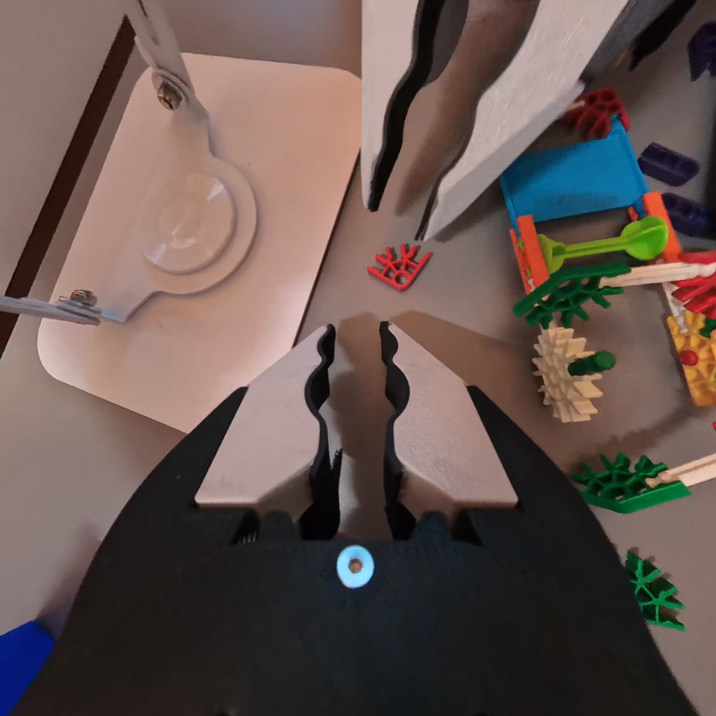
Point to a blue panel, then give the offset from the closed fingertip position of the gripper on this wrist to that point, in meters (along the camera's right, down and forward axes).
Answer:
[569, 182], offset (0.100, -0.068, -0.009)

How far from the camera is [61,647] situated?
0.044 metres

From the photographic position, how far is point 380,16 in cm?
9.1

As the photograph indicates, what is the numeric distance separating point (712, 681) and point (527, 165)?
0.228 meters

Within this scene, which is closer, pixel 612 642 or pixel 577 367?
pixel 612 642

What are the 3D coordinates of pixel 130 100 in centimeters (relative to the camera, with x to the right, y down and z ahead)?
(-15.3, -17.3, 20.2)

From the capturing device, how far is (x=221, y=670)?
0.129 feet

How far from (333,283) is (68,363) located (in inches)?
6.81

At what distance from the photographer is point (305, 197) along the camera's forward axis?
0.561ft

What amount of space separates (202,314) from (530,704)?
0.620 feet

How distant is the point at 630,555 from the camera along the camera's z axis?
0.124m

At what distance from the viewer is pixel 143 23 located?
141mm

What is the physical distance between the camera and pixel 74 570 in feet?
0.563

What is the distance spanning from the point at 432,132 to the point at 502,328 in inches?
4.52

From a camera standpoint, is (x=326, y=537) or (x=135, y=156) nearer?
(x=326, y=537)

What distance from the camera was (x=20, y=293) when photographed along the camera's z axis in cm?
20.5

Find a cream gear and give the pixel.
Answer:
(565, 379)

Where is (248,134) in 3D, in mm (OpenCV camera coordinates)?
(-66, -136, 183)

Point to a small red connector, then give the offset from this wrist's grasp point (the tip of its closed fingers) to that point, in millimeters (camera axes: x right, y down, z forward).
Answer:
(399, 267), offset (22, -32, 7)
